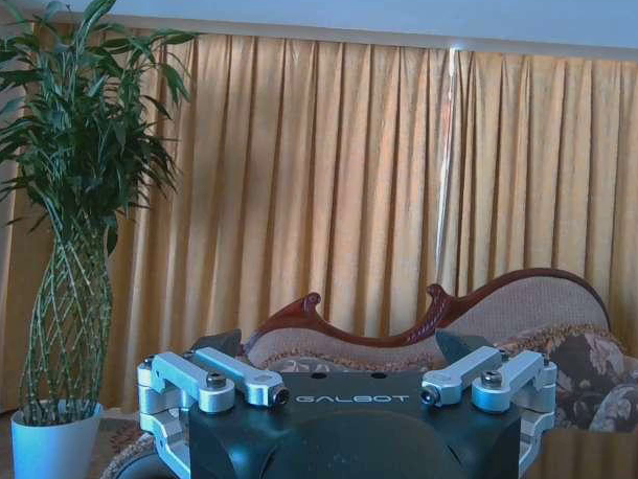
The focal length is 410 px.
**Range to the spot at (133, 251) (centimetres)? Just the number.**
241.6

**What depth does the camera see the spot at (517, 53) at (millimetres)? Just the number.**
2482

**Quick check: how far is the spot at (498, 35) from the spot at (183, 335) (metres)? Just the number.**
2.410

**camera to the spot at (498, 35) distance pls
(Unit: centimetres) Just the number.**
216.4

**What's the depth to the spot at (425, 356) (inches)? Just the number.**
67.0

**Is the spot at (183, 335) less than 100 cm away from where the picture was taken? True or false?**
false

